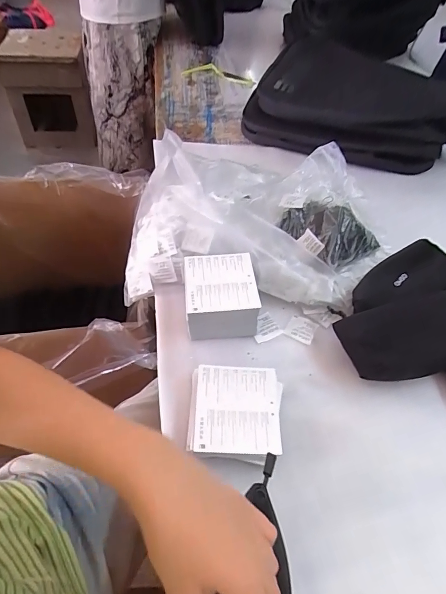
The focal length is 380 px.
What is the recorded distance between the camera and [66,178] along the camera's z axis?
3.326 feet

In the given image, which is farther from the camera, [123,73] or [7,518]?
[123,73]

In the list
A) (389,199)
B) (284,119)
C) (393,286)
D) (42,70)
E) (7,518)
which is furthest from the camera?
(42,70)

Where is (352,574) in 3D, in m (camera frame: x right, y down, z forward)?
(0.120, 0.256, 0.352)

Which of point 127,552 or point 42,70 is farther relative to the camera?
point 42,70

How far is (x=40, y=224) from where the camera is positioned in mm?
1071

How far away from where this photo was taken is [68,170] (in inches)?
39.69

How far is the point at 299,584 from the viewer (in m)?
0.34

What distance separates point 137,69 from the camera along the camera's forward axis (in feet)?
4.22

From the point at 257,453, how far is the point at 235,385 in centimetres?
7.9

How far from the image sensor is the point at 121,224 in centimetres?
108.3

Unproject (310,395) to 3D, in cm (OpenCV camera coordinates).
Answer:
(10.6, 12.0, 46.3)

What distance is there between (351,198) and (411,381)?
0.34 m

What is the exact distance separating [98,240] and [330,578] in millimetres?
993

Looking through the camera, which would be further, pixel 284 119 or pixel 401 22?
pixel 401 22

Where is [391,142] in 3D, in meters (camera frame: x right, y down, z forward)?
(0.345, -0.316, 0.779)

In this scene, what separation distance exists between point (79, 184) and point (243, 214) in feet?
2.17

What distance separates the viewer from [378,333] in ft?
1.53

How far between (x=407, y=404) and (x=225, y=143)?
67.5cm

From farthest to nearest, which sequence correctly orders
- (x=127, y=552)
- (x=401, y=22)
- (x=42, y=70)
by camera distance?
1. (x=42, y=70)
2. (x=401, y=22)
3. (x=127, y=552)

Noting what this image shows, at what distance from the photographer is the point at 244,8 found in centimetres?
130.2

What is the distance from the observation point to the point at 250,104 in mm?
920

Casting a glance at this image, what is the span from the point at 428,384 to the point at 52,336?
0.61m
